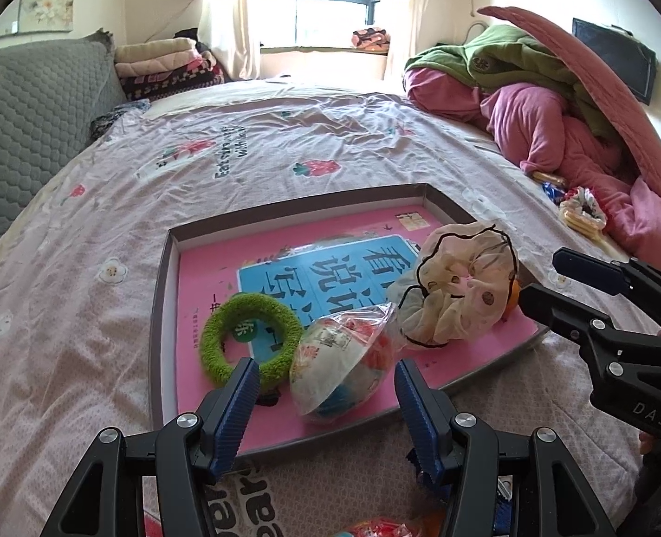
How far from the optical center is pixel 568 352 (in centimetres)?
18.5

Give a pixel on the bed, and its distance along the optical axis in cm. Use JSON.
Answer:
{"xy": [102, 213], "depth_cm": 31.6}

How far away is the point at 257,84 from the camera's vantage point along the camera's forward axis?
1.193 m

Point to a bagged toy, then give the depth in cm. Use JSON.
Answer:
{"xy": [339, 366], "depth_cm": 13.2}

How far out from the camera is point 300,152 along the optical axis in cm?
45.7

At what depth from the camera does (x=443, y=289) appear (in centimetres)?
19.2

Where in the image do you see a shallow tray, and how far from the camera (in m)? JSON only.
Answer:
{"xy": [167, 268], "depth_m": 0.227}

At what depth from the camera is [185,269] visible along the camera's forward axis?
0.826 feet

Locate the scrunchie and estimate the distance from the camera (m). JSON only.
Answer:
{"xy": [455, 287], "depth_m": 0.189}

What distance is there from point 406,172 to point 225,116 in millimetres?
504

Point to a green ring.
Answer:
[251, 338]

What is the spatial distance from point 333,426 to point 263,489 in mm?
57

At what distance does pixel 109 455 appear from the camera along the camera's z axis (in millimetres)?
48

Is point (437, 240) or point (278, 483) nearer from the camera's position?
point (278, 483)

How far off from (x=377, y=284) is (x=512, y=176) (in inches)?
19.00

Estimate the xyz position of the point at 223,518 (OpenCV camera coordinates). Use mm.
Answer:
(-60, 137, 105)

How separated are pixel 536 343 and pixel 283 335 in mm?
204

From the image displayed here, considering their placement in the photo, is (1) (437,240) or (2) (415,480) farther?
(1) (437,240)

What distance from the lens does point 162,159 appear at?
17.47 inches

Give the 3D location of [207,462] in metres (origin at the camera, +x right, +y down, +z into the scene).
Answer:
(-0.034, 0.052, 0.060)

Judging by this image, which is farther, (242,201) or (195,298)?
(242,201)

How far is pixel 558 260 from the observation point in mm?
148
